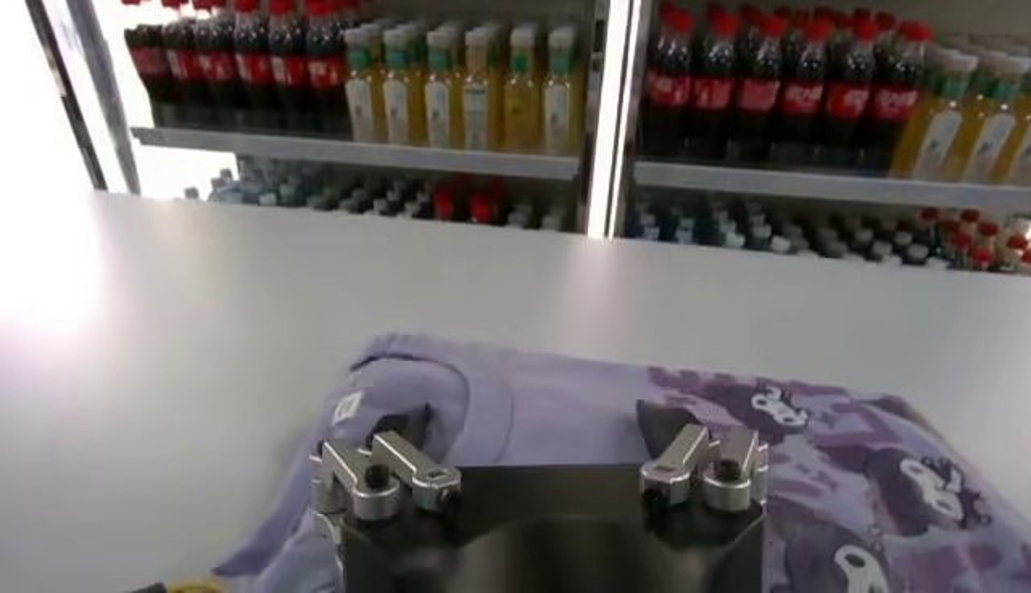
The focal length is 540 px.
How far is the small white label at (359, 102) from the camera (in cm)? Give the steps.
Actual size ~ 10.9 cm
Endpoints: (357, 79), (364, 141)
Size in the image = sqrt((364 - 357)**2 + (141 - 79)**2) = 62 px
Distance = focal length * actual size / size in the image = 540 * 10.9 / 62 = 94.9 cm
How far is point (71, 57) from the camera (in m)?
1.705
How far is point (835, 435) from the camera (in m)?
0.220
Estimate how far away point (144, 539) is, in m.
0.199
